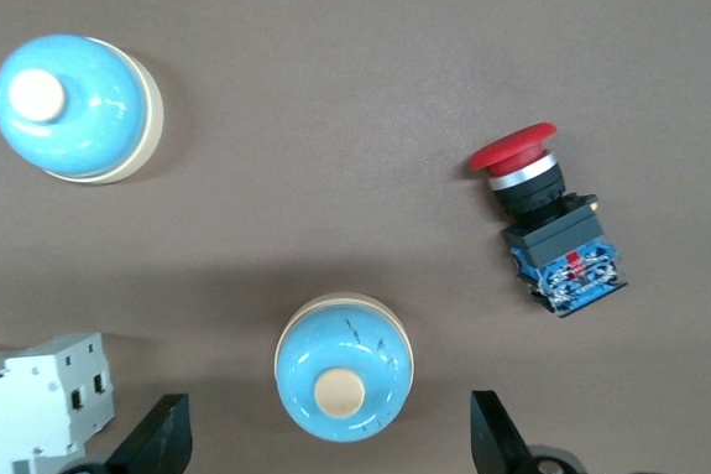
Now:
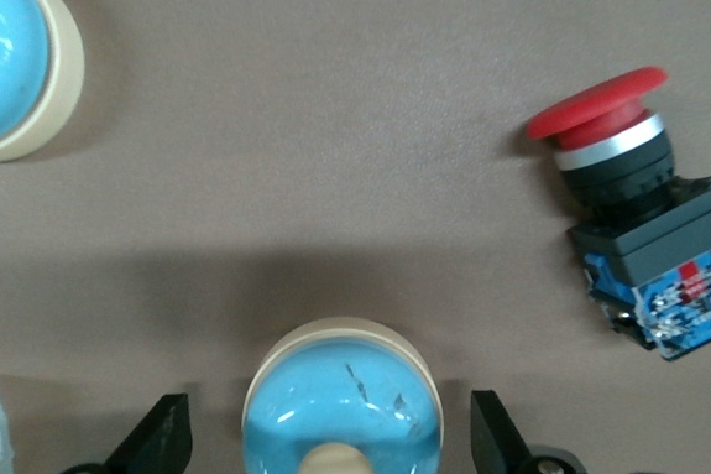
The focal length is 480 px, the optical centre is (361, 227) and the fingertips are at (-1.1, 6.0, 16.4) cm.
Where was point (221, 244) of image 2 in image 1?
[259, 241]
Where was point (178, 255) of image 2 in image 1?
[229, 249]
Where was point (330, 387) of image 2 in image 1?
[335, 335]
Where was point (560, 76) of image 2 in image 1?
[496, 122]
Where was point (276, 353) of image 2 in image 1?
[298, 315]
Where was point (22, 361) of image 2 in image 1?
[119, 324]
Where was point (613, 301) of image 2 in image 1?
[529, 279]
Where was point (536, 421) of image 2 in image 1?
[480, 365]
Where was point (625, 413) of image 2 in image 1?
[543, 360]
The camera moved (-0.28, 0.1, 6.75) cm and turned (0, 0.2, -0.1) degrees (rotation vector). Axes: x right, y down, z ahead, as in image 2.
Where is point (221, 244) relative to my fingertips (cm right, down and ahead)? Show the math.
Same point in image 1: (259, 241)
Lens distortion: small
Without the rotation = (259, 241) rotated by (0, -0.2, 0.1) degrees = (257, 241)
Shift in x = 257 - 221 = 36 px
Pixels from centre = 257 - 361 = -104 px
Depth = (focal length * move right - pixels from centre * move ahead) / shift = (480 * (-0.28) - (-104) * 6.75) / 36 = (-134.4 - (-702)) / 36 = 567.6 / 36 = 15.8 cm
Right of the camera = (x - centre x) * depth / focal length = (221 - 361) * 15.8 / 480 = -4.6 cm
Down from the camera = (y - centre y) * depth / focal length = (244 - 227) * 15.8 / 480 = 0.6 cm
Offset = (right, down, depth) - fingertips = (-4.6, 0.6, 15.8) - (-1.1, 6.0, 16.4) = (-3.5, -5.4, -0.6) cm
Would closing now pinch that exact spot? no
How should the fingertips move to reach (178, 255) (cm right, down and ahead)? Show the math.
Same point in image 1: (229, 249)
Lens distortion: small
Without the rotation = (229, 249) rotated by (0, -0.2, 0.1) degrees = (227, 249)
Shift in x = 227 - 178 = 49 px
Pixels from centre = 227 - 361 = -134 px
Depth = (focal length * move right - pixels from centre * move ahead) / shift = (480 * (-0.28) - (-134) * 6.75) / 49 = (-134.4 - (-904.5)) / 49 = 770.1 / 49 = 15.7 cm
Right of the camera = (x - centre x) * depth / focal length = (178 - 361) * 15.7 / 480 = -6.0 cm
Down from the camera = (y - centre y) * depth / focal length = (255 - 227) * 15.7 / 480 = 0.9 cm
Offset = (right, down, depth) - fingertips = (-6.0, 0.9, 15.7) - (-1.1, 6.0, 16.4) = (-4.9, -5.1, -0.7) cm
Would closing now pinch that exact spot? no
